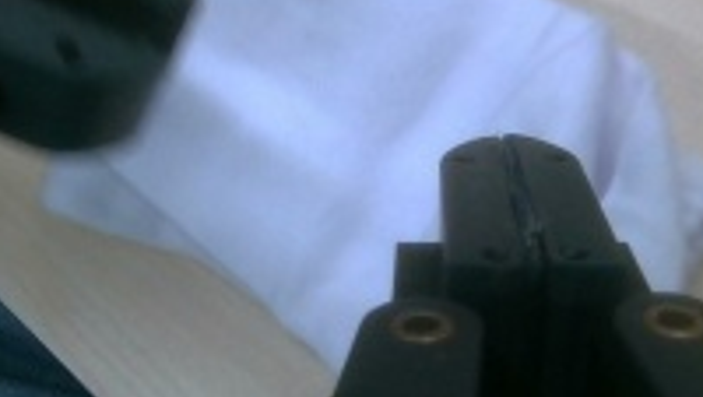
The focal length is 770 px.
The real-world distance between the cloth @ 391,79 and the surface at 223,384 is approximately 8 centimeters.
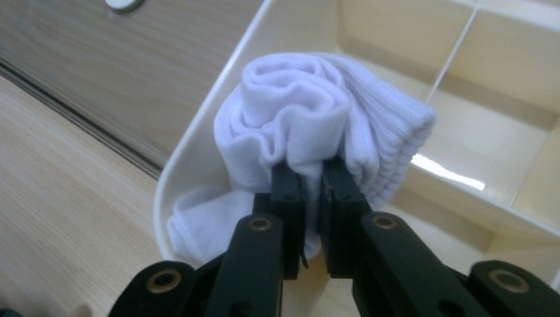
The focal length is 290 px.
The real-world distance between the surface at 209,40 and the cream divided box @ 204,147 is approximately 12 centimeters.
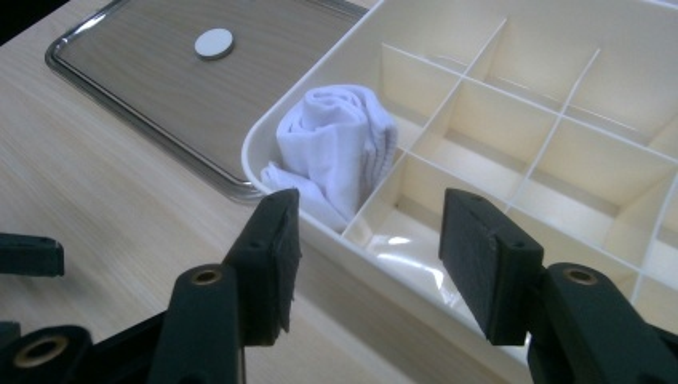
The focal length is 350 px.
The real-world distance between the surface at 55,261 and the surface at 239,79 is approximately 18 centimeters.
